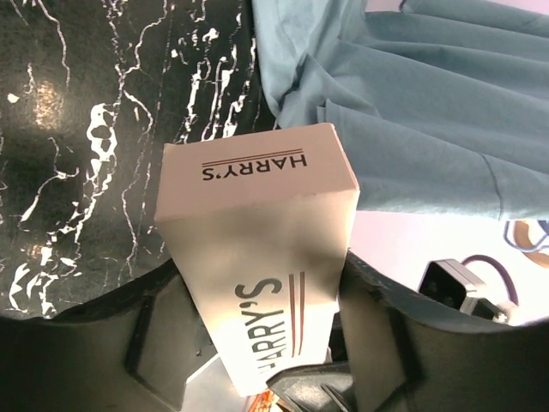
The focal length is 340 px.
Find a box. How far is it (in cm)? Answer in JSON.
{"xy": [256, 208], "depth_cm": 9.2}
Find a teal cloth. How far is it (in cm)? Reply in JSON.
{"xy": [431, 90], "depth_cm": 47.9}
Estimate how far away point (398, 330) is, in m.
0.076
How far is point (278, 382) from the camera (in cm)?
19.9
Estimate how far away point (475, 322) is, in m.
0.069
